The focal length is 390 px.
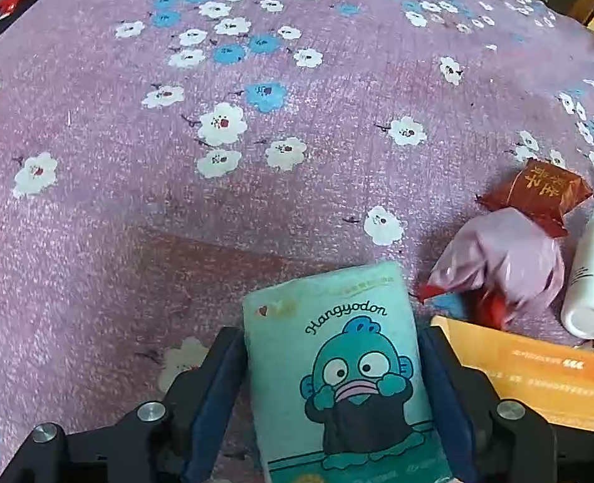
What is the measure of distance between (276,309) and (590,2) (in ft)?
3.158

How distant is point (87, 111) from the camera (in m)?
0.166

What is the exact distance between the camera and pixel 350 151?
7.29 inches

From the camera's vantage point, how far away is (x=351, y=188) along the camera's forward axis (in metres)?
0.174

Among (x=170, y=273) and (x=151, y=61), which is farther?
(x=151, y=61)

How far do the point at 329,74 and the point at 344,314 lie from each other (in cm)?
16.0

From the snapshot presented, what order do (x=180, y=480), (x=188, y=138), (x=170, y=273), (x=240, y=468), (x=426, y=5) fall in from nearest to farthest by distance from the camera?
(x=180, y=480), (x=240, y=468), (x=170, y=273), (x=188, y=138), (x=426, y=5)

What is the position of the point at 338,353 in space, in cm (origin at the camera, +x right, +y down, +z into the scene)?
(1.1, 3.0, 10.1)

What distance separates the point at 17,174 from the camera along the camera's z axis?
0.461 ft

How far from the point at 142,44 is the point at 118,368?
0.184m

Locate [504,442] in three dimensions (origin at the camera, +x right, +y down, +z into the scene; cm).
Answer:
(4.2, 4.2, 6.4)

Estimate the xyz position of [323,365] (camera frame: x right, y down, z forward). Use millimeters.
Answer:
(7, 33, 100)

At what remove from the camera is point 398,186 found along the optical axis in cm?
18.0

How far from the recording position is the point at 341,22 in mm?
252

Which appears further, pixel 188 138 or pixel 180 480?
pixel 188 138

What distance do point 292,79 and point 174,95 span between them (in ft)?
0.220

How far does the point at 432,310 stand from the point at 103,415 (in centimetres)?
13.2

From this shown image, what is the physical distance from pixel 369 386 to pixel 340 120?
0.143 meters

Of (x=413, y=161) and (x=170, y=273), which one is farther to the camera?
(x=413, y=161)

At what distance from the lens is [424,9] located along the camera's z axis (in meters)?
0.307

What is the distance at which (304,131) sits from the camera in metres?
0.186

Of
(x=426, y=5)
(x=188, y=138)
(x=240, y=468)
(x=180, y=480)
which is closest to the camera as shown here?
(x=180, y=480)

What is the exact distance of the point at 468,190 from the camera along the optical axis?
0.622ft
